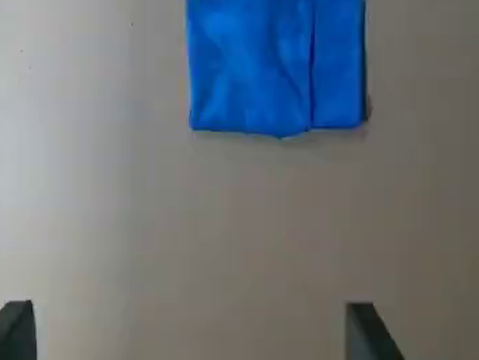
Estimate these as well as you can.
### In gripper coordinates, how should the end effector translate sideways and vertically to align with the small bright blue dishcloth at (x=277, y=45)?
Right 0.059 meters, up 0.088 meters.

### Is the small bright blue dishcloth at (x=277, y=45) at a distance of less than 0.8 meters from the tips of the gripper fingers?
Yes.

